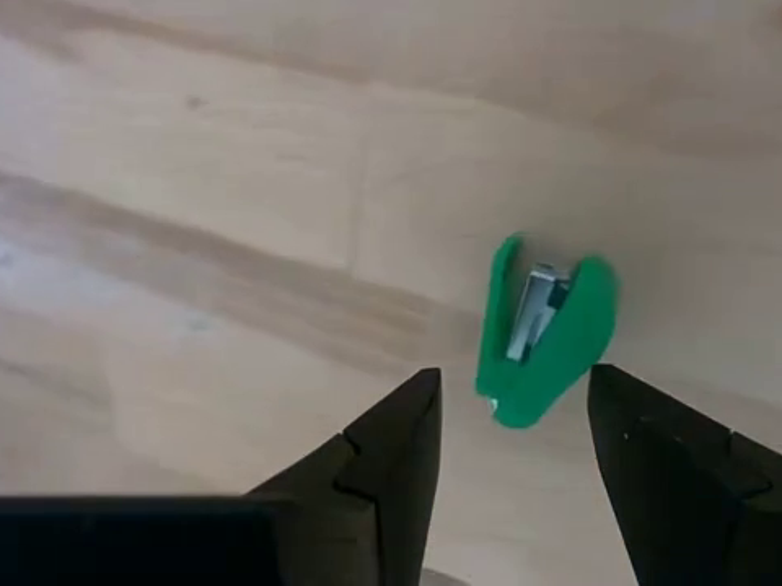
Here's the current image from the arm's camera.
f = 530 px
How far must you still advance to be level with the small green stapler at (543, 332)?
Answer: 0.008 metres
